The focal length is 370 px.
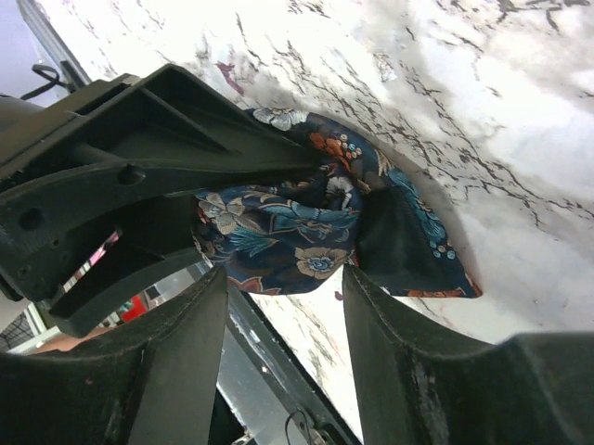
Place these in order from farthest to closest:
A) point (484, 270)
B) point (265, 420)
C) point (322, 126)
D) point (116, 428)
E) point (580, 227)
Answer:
1. point (265, 420)
2. point (322, 126)
3. point (484, 270)
4. point (580, 227)
5. point (116, 428)

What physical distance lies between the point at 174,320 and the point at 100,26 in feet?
1.216

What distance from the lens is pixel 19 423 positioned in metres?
0.043

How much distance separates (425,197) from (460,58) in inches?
2.05

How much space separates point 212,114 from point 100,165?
0.065 metres

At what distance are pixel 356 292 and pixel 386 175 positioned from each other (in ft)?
0.168

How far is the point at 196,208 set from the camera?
15.6 cm

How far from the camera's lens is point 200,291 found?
0.111m

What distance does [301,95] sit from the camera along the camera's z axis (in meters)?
0.171

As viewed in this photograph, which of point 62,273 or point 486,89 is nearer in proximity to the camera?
point 486,89

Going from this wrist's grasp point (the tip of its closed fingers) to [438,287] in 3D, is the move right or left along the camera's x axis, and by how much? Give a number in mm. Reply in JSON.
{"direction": "right", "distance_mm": 62}

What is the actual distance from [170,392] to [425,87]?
0.382 feet

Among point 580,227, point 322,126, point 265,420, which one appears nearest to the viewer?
point 580,227

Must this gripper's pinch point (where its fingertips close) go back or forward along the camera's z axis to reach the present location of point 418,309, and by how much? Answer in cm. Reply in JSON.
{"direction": "forward", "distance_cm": 2.7}

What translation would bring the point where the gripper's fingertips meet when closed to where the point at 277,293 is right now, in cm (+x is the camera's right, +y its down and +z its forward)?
(-0.4, 1.2, 1.9)

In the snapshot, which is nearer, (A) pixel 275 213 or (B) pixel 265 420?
(A) pixel 275 213

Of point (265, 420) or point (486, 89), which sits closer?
point (486, 89)

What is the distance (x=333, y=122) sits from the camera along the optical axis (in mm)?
155

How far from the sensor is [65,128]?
4.96 inches

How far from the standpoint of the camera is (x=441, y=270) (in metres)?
0.141

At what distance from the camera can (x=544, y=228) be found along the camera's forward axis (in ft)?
0.368

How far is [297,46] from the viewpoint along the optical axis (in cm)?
15.8

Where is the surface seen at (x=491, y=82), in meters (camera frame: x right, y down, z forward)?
(0.056, -0.041, 0.105)

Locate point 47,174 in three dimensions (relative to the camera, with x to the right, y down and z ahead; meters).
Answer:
(-0.083, -0.016, 0.119)

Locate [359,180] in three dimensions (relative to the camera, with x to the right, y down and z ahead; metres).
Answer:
(0.025, -0.018, 0.153)

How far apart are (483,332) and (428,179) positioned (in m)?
0.069

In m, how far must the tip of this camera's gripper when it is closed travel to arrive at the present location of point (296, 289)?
0.022
